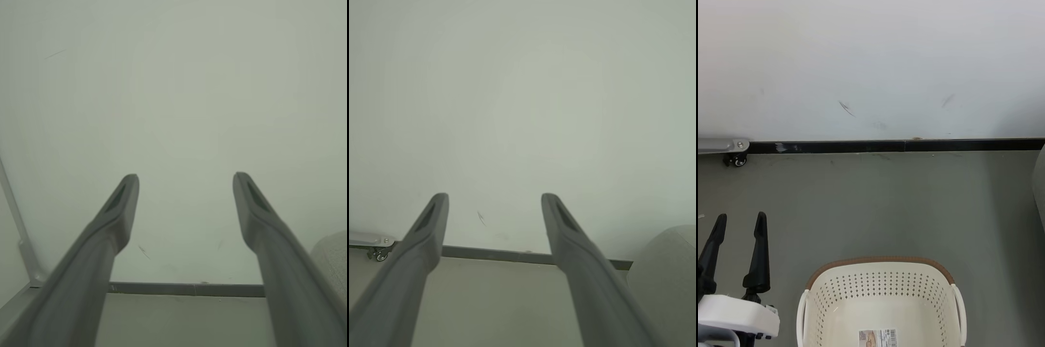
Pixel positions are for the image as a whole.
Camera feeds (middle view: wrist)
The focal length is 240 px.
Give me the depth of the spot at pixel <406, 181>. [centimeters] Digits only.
69.7

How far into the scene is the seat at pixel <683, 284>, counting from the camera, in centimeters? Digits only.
55.7

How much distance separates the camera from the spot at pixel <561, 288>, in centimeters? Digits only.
81.6

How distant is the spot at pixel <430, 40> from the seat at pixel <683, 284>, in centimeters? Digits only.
84.0

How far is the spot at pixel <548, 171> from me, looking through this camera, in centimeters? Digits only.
75.4

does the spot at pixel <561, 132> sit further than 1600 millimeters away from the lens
no

